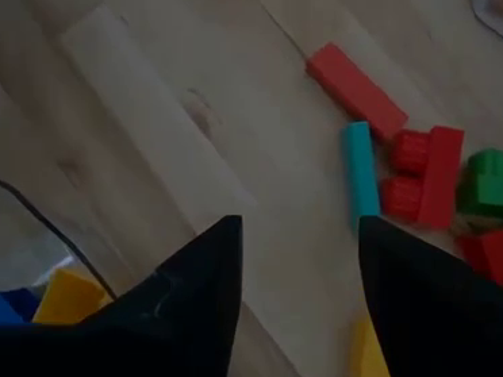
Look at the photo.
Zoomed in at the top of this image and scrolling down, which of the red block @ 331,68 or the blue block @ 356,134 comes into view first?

the red block

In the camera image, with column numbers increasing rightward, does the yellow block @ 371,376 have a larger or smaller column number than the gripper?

larger

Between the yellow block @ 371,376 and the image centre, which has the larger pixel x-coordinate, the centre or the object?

the object

